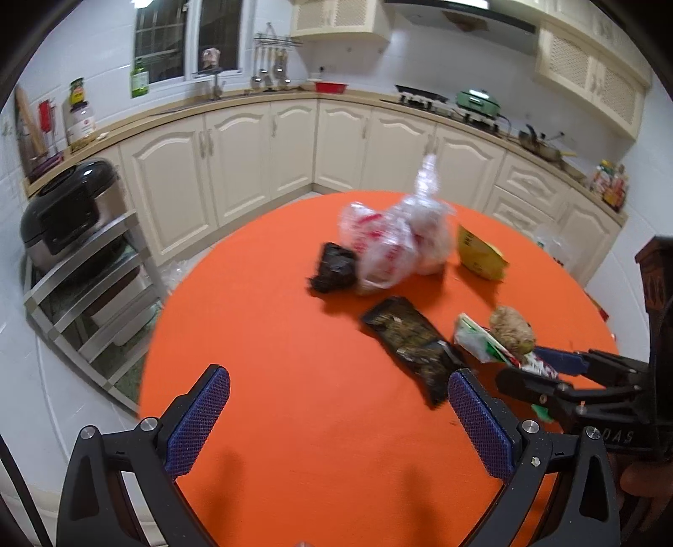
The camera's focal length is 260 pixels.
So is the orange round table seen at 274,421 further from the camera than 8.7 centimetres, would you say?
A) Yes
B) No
A
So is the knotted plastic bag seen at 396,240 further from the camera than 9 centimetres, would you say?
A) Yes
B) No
A
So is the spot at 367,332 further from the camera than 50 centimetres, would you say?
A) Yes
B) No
B
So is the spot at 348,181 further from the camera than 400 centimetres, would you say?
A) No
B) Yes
A
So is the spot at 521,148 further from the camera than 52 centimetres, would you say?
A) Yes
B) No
A
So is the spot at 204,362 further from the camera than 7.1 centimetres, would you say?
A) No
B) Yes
B
